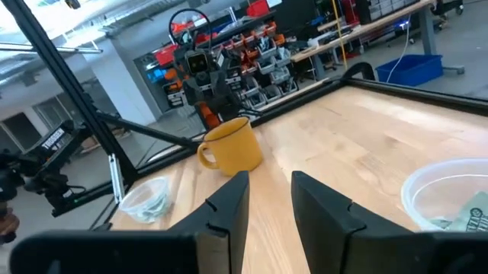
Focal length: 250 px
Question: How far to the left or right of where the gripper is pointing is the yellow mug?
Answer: Maybe 1.5 in left.

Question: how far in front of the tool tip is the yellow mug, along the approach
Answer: Approx. 13.9 in.

